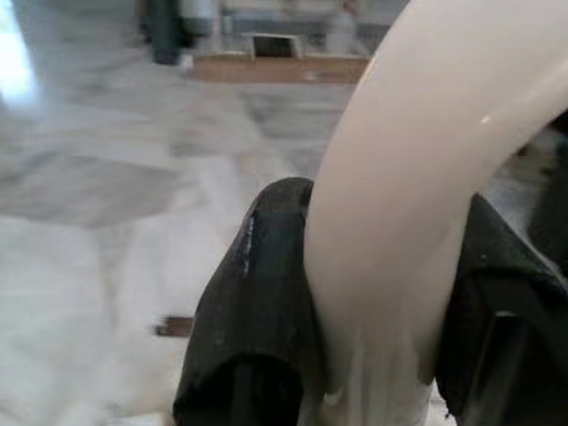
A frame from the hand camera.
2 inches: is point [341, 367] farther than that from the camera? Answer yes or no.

yes

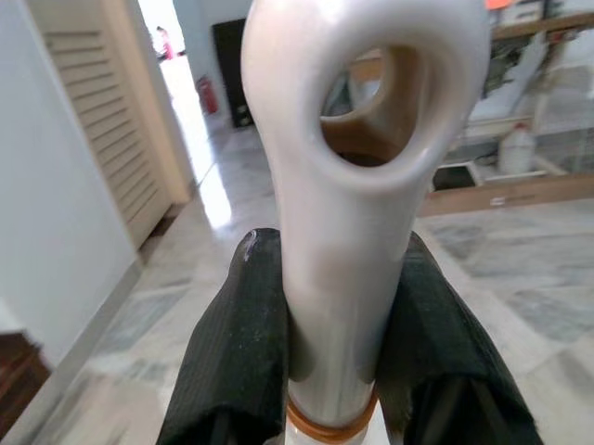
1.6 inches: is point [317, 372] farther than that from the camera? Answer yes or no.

yes

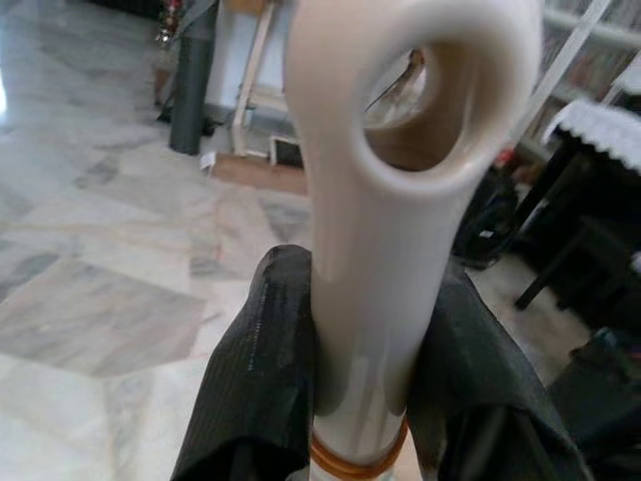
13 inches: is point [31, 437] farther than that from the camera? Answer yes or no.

yes

